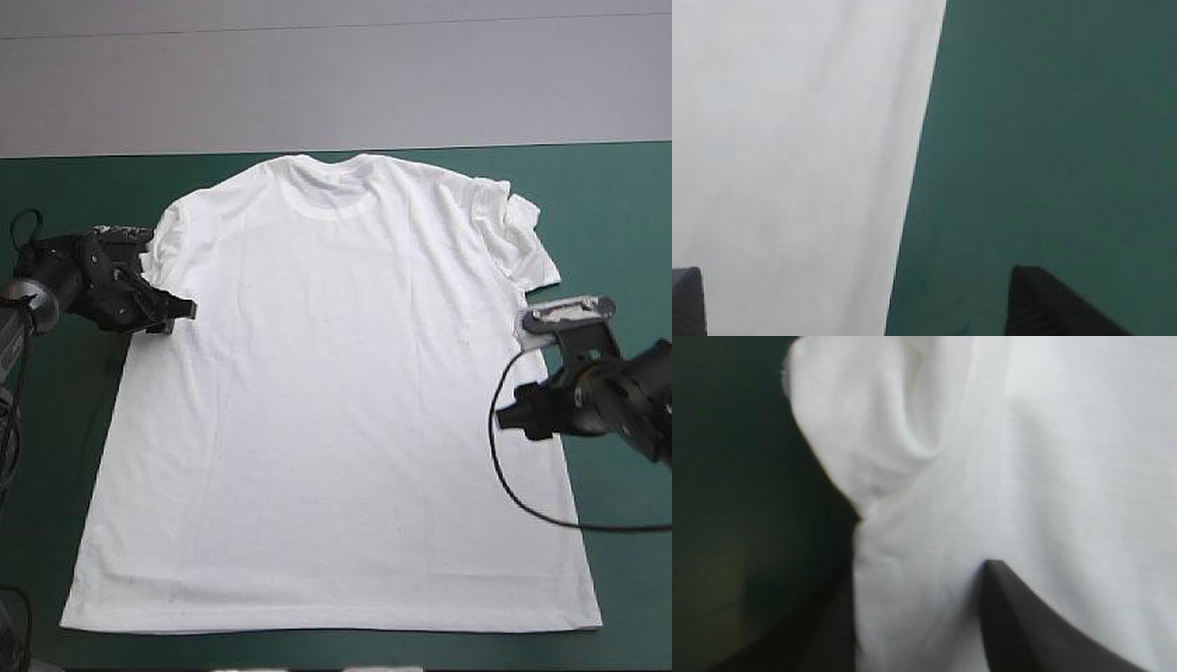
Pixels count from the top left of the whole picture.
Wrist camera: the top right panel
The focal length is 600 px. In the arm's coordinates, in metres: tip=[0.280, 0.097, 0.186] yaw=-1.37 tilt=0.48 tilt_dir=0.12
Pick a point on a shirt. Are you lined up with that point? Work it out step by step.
Shirt: pixel (674, 69)
Going straight down, the gripper lands at: (835, 267)
Error right in the picture ≈ -0.063 m
Error up in the picture ≈ 0.074 m
Picture right, in the arm's axes = (cos(yaw), sin(yaw)) = (cos(-1.37), sin(-1.37)) = (0.199, -0.980)
Picture up, in the arm's axes = (-sin(yaw), cos(yaw)) = (0.980, 0.199)
Move = error right × picture right + error up × picture up = -0.063 × (0.199, -0.980) + 0.074 × (0.980, 0.199) = (0.060, 0.076) m
Target = tip + move = (0.280, 0.097) + (0.060, 0.076) = (0.340, 0.173) m
Distance to move = √(0.060² + 0.076²) = 0.097 m
Lined up (within 0.02 m)? 0.097 ≥ 0.02, so no
